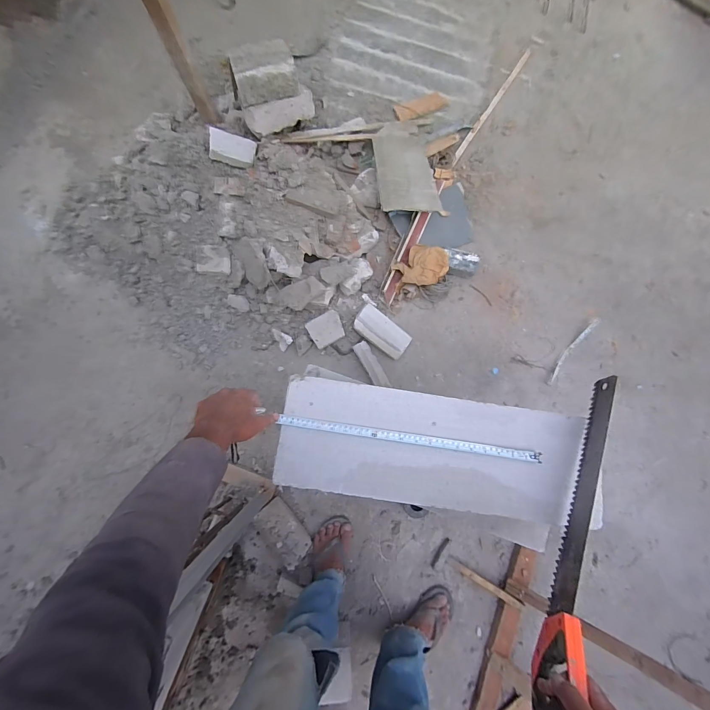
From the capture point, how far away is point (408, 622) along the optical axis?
3.321 ft

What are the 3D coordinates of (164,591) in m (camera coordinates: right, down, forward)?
(-0.156, 0.194, 0.268)

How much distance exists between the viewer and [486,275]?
1194 millimetres

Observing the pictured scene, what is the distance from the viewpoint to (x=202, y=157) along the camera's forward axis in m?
0.97

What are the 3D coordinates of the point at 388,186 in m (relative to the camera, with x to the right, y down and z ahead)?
(0.113, -0.569, 1.117)

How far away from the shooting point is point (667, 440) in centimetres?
110.5

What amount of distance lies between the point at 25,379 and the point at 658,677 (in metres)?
1.93

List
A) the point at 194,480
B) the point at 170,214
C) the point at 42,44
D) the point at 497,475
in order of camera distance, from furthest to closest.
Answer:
the point at 42,44 → the point at 170,214 → the point at 497,475 → the point at 194,480

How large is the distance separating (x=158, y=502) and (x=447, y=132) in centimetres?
146.4

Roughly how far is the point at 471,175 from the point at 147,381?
1391 mm

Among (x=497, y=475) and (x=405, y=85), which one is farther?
(x=405, y=85)

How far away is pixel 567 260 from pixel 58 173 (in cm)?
190.2

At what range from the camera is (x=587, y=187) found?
47.25 inches

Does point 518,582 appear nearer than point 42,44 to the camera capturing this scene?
Yes

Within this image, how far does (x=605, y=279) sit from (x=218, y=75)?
1612 mm

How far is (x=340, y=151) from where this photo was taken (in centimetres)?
120.6

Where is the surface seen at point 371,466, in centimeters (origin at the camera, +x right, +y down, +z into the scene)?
(2.9, 20.4, 59.9)

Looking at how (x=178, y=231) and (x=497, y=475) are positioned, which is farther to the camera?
(x=178, y=231)

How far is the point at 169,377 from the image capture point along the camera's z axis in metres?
1.10

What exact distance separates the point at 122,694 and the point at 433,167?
4.611 ft

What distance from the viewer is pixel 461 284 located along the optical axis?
1.24m

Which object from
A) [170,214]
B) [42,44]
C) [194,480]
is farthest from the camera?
[42,44]

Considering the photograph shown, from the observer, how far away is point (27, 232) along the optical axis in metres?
1.16
